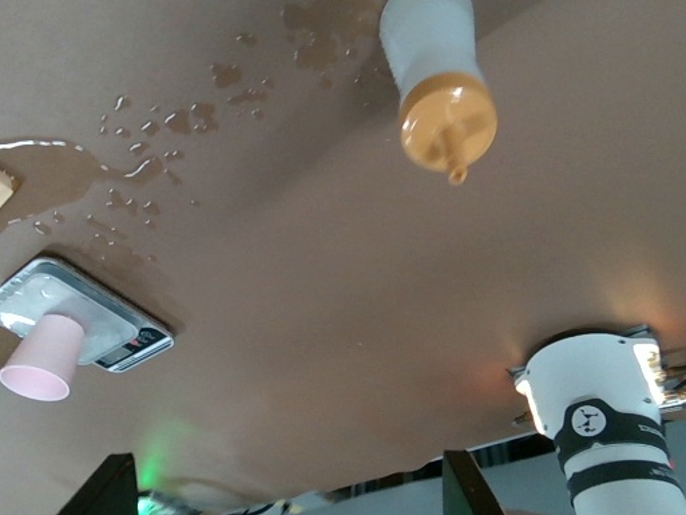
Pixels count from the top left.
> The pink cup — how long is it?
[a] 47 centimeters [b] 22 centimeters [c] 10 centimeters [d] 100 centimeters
c
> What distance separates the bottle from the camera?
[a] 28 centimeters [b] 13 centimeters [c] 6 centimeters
a
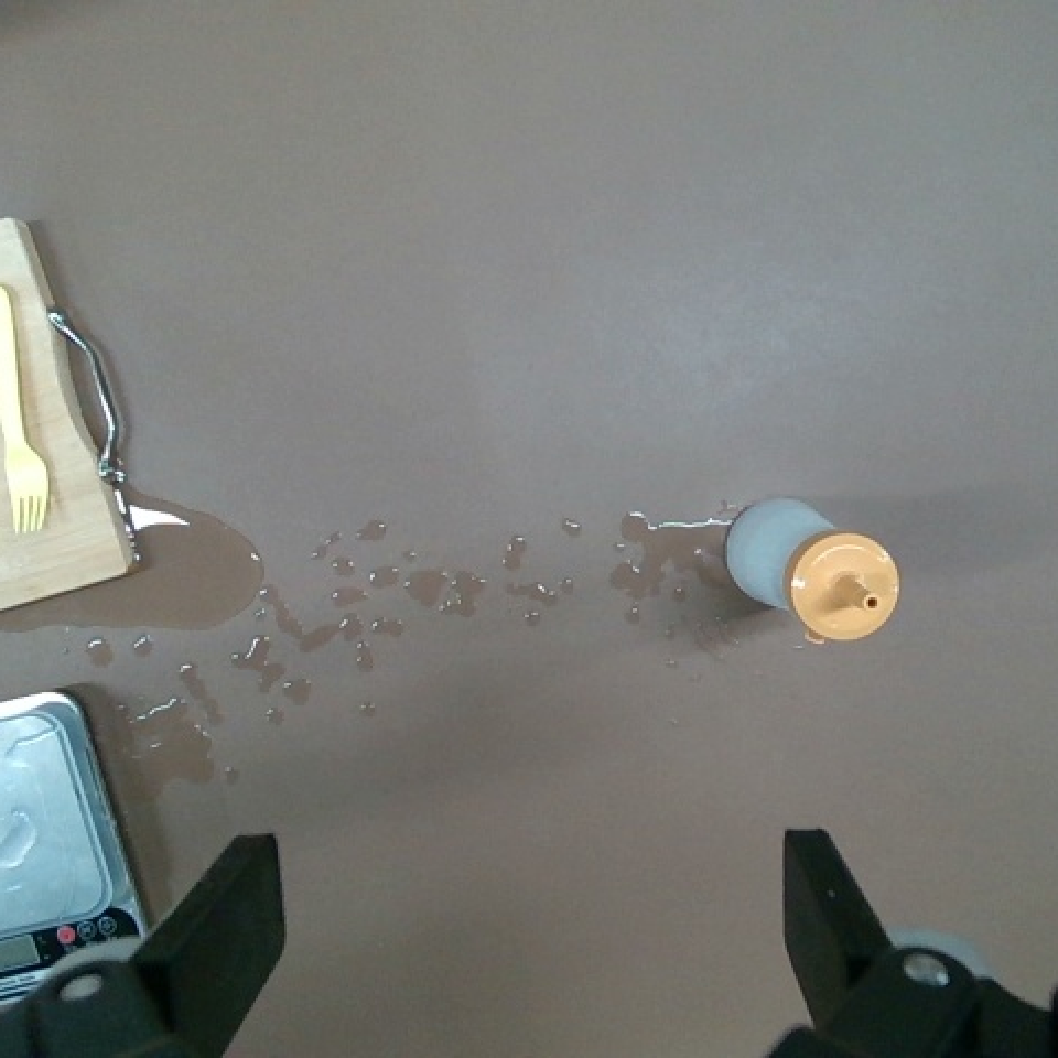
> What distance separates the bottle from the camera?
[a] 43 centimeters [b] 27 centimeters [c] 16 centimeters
a
